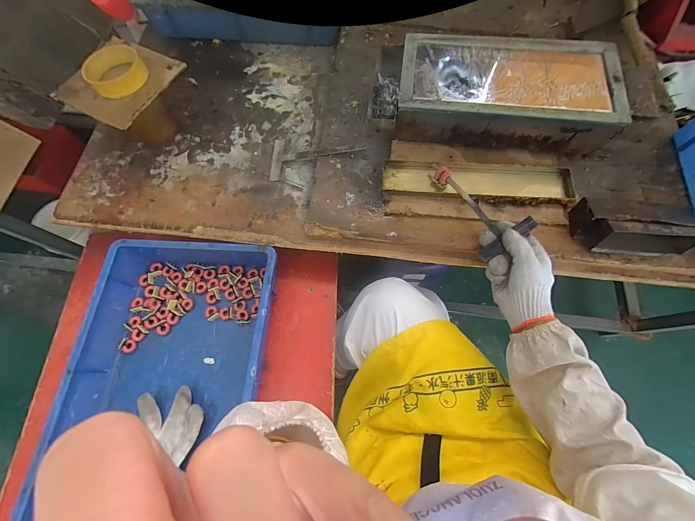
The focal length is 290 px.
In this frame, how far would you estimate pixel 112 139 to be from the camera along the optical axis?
57.8 cm

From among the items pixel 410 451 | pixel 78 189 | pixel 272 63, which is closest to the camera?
pixel 410 451

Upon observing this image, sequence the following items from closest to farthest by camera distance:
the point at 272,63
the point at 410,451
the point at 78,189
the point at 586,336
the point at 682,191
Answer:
1. the point at 410,451
2. the point at 682,191
3. the point at 78,189
4. the point at 272,63
5. the point at 586,336

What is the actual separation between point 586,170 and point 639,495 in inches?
17.60

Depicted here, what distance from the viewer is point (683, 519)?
0.796 feet

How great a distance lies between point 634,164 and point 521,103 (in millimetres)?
236

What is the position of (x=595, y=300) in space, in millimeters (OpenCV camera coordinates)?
(950, 153, 1127)

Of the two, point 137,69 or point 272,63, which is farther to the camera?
point 272,63

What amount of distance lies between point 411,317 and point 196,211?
1.350ft

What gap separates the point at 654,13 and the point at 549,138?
16.96 inches

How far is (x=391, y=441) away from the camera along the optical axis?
427 mm

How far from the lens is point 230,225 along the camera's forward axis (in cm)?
51.0

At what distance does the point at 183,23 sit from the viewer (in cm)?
62.7

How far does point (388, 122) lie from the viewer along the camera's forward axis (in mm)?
457

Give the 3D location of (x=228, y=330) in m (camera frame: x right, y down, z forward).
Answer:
(-0.210, 0.124, 0.521)

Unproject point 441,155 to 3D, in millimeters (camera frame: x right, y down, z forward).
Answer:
(163, -181, 507)

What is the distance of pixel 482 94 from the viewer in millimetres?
451

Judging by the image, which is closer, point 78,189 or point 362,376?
point 362,376

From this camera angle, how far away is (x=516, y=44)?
485 mm

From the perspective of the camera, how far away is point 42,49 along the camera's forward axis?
0.722 metres

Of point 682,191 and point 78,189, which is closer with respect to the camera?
point 682,191

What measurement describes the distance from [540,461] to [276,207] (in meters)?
0.531

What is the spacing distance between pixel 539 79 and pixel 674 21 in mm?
360
